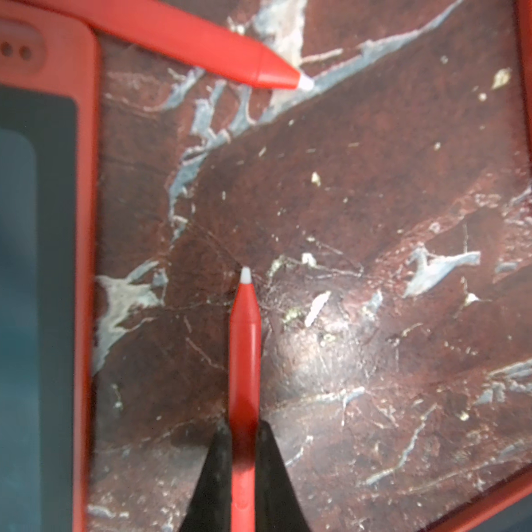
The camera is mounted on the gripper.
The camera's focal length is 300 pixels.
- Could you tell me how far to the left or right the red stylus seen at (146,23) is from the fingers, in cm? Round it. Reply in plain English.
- To line the gripper up with the red stylus seen at (146,23), it needs to move 2 cm to the left.
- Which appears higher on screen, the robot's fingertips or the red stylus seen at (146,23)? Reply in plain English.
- In the 2D image, the red stylus seen at (146,23) appears higher than the robot's fingertips.
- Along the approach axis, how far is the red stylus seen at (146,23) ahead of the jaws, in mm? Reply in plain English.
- Counting only the direction the gripper points, the red stylus seen at (146,23) is ahead of the jaw tips by 21 mm.
